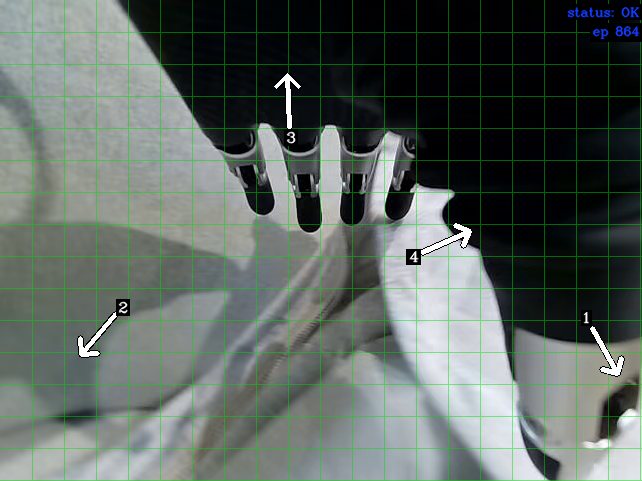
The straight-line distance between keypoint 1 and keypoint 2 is two hundred thirteen millimetres.
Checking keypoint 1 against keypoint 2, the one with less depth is keypoint 1.
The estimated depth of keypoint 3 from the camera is sixty-four millimetres.
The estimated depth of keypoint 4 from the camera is sixty-three millimetres.
